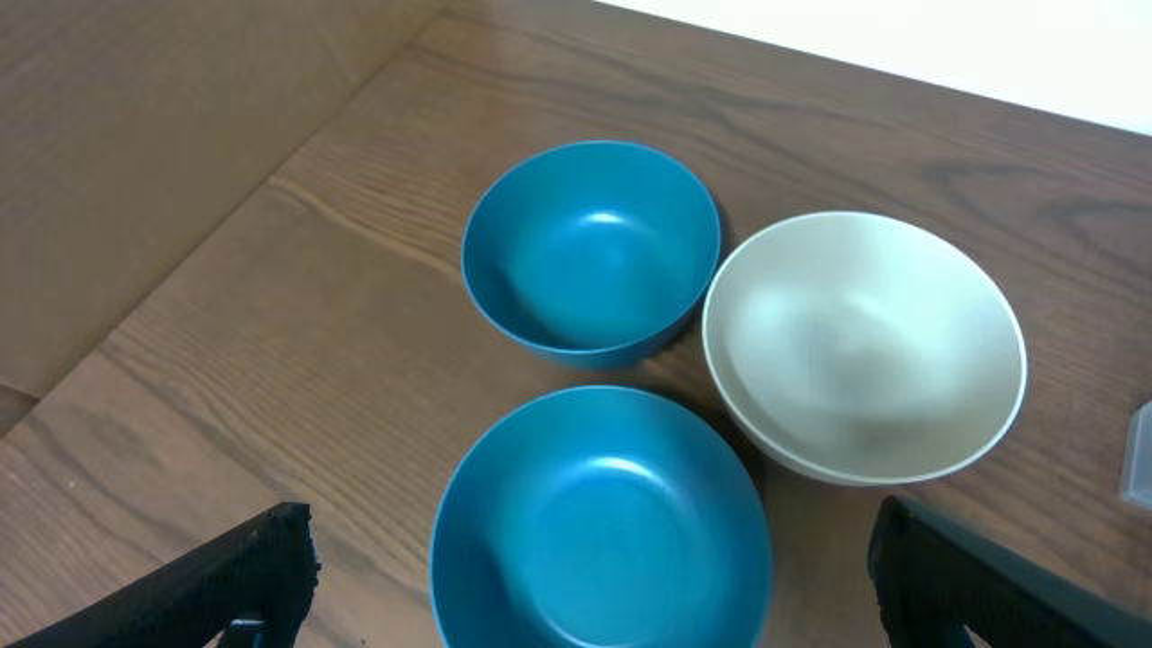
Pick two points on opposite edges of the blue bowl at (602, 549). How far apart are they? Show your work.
Actual span: about 16.7 cm
Opposite edges: (438, 517), (764, 517)
Apparent span = 764 - 438 = 326 px
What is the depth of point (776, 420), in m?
0.369
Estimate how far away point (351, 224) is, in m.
0.497
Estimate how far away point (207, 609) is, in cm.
7.0
